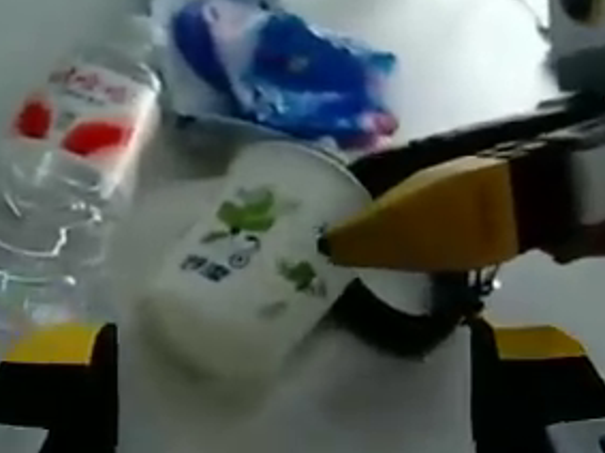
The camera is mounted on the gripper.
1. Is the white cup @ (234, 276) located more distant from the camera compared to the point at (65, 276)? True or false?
True
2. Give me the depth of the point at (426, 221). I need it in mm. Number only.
126
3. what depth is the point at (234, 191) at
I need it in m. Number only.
0.162
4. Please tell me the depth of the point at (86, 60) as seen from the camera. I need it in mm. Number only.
158
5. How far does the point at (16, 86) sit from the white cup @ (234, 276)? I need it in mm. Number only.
160
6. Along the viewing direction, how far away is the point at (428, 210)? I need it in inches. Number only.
4.9
